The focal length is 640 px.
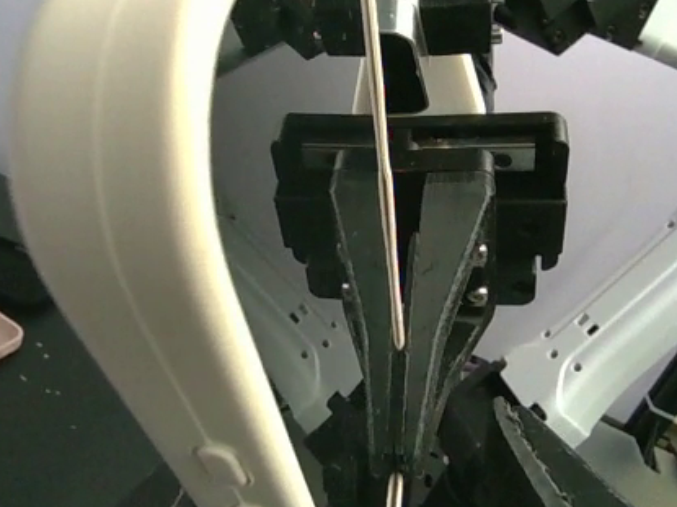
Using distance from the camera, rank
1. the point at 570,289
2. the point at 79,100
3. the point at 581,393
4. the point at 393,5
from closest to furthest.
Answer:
1. the point at 79,100
2. the point at 393,5
3. the point at 581,393
4. the point at 570,289

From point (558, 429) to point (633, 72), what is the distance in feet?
1.33

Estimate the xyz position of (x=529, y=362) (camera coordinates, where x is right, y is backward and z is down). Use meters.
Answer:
(0.130, -0.433, 0.074)

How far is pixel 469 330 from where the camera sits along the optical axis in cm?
20.0

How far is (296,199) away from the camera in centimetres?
21.0

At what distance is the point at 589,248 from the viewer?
0.71 m

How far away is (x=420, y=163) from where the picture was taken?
0.616 feet

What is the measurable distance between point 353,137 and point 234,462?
6.09 inches

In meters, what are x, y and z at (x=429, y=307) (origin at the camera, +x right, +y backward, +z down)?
(0.023, -0.164, 0.014)

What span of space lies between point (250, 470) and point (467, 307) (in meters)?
0.15

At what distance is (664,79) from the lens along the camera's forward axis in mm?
628

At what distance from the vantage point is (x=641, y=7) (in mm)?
260

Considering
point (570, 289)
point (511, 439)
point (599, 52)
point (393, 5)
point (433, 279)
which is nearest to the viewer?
point (511, 439)

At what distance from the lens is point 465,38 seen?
0.15 metres

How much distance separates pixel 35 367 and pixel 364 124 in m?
0.39

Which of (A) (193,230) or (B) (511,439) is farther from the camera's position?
(B) (511,439)

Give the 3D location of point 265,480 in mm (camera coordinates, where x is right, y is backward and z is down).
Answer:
(-7, -64, 22)

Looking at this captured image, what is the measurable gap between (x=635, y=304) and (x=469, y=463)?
0.15m

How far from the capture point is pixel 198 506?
6.9cm

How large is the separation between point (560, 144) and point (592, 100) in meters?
0.52

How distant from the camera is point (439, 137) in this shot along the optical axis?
0.20 meters

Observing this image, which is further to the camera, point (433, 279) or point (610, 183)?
point (610, 183)

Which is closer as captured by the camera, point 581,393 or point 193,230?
point 193,230
